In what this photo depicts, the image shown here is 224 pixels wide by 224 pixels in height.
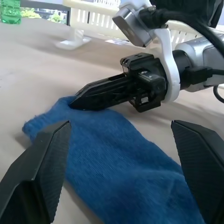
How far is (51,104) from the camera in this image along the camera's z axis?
0.644 ft

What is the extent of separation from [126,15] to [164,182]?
147 mm

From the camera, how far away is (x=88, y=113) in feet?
0.61

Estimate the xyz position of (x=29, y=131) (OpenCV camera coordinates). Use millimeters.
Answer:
(-68, 16, 148)

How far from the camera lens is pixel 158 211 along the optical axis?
10.1cm

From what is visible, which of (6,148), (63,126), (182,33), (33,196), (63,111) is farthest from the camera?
(182,33)

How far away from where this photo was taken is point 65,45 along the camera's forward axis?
0.40 meters

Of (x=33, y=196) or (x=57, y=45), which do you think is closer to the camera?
(x=33, y=196)

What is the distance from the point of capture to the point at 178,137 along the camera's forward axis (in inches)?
3.85

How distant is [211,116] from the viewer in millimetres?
252

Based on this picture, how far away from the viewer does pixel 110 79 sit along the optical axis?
0.658 ft

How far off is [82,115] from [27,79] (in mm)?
107

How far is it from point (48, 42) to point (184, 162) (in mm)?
410

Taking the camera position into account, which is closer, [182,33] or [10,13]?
[182,33]

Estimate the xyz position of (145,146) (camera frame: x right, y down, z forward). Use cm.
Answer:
(2.9, 2.9, 15.6)

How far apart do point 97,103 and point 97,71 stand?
134 mm

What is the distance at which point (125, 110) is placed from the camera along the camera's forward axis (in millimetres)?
220
